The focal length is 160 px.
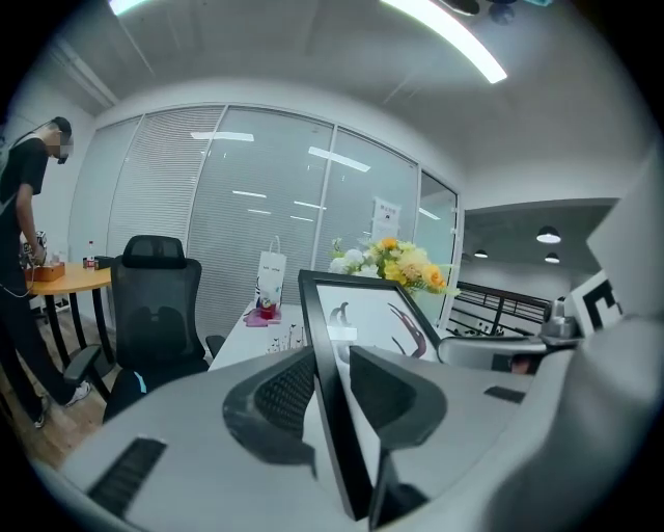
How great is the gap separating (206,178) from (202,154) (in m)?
0.254

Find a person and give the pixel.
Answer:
[26,208]

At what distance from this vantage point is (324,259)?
1331 millimetres

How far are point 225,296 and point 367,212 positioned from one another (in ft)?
4.785

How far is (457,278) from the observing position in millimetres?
1776

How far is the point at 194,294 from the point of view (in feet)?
2.283

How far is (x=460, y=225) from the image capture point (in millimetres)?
1812

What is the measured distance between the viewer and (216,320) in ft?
3.679

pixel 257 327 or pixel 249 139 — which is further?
pixel 249 139

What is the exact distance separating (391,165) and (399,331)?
6.024 ft

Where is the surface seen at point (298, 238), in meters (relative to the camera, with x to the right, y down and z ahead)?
(-0.270, -0.238, 1.260)

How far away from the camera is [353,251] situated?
0.340 meters

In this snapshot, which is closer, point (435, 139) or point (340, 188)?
point (340, 188)

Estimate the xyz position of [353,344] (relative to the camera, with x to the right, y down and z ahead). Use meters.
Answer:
(0.019, 0.066, 0.125)

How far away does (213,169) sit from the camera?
1001 mm

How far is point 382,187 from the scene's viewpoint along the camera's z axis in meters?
1.435

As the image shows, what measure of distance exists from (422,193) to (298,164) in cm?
147.0

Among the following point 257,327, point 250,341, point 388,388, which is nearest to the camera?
point 388,388
